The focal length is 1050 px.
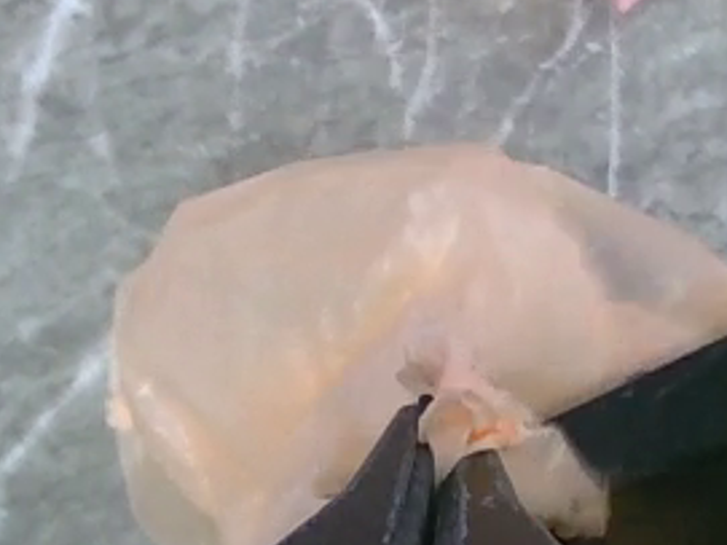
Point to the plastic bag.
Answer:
[333,315]

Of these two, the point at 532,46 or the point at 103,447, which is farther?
the point at 532,46

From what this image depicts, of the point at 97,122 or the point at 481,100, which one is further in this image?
the point at 481,100

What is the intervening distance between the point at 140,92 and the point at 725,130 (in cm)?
29.0

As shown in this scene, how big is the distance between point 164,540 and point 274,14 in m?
0.216

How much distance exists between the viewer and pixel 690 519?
0.209 meters

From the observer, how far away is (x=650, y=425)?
20.2 cm

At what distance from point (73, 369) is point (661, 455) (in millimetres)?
260

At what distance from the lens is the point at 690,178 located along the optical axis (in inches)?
20.24

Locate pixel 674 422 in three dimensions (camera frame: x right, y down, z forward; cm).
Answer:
(6.0, 2.9, 19.8)

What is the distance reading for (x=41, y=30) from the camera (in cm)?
41.6

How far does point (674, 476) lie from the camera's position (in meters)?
0.212

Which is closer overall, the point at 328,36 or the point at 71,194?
the point at 71,194

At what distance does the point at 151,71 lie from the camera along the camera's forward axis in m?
0.428

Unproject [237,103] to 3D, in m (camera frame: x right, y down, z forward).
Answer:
(-0.050, -0.068, 0.438)

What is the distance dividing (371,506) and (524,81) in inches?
15.98

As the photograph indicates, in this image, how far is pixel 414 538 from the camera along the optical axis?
0.317 ft

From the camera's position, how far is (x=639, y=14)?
0.515 metres
